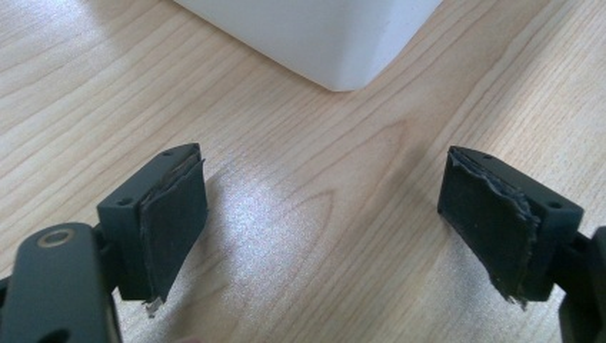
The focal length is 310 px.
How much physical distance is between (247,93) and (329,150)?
41mm

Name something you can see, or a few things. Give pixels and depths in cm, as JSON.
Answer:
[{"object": "white bin", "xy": [336, 43], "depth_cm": 10.0}]

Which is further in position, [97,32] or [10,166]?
[97,32]

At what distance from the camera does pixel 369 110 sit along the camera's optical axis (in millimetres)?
123

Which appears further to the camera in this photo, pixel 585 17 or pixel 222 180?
pixel 585 17

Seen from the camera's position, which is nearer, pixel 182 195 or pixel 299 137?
pixel 182 195

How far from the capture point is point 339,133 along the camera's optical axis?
0.390ft

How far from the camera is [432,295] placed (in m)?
0.098

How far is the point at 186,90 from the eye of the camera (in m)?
0.125

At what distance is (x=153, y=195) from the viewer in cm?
6.9

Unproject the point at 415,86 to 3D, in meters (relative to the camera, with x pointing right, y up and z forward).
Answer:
(0.046, 0.035, 0.128)

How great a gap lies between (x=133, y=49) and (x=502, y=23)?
16.5cm

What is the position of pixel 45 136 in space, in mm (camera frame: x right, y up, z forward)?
(-97, 13, 116)

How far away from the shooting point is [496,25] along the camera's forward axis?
0.141 m

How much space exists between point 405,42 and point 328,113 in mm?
44

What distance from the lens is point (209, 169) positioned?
0.113 meters

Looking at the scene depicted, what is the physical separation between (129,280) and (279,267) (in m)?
0.045

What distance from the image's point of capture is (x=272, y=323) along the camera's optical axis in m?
0.094
